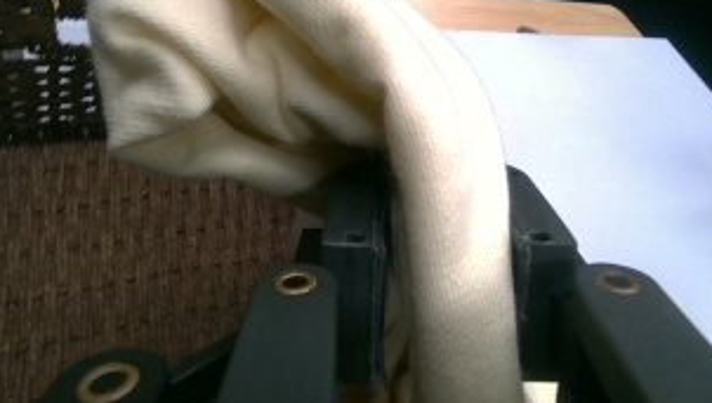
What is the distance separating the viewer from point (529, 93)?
0.537 metres

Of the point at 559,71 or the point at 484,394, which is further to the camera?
the point at 559,71

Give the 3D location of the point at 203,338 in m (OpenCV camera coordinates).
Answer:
(-0.084, 0.076, 0.293)

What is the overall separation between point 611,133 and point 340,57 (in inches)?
21.69

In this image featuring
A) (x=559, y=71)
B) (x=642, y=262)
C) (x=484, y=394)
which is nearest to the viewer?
(x=484, y=394)

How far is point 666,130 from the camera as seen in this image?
0.590m

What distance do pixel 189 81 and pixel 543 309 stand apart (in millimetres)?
69

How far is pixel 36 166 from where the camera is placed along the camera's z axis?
1.035ft

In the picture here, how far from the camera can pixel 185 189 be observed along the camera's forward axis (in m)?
0.336

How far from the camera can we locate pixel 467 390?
77 mm

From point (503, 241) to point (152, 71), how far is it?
6.5 centimetres

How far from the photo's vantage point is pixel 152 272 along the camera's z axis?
0.997 feet

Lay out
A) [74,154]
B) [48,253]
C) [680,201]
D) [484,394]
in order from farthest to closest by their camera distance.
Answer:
[680,201]
[74,154]
[48,253]
[484,394]

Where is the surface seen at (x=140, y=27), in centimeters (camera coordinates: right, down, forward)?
(-3.5, -2.8, 8.3)

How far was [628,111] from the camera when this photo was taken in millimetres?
584

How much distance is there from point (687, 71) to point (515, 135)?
1.313 feet

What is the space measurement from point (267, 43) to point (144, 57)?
0.067 ft

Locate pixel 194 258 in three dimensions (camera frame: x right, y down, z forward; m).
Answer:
(-0.097, 0.034, 0.315)

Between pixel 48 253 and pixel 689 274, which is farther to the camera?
pixel 689 274

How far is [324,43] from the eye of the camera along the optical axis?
82 mm

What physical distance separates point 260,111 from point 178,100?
1.4 cm

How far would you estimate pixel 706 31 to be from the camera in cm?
118.2

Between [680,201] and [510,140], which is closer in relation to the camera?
[510,140]
